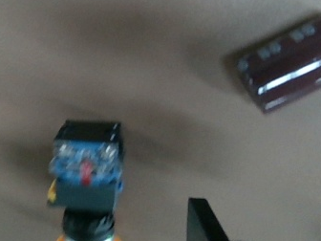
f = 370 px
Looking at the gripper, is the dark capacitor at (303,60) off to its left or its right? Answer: Right
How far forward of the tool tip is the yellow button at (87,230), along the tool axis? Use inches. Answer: 1.1 in
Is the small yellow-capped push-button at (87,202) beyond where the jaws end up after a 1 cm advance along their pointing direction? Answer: Yes
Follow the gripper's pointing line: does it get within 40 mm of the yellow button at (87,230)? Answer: Yes
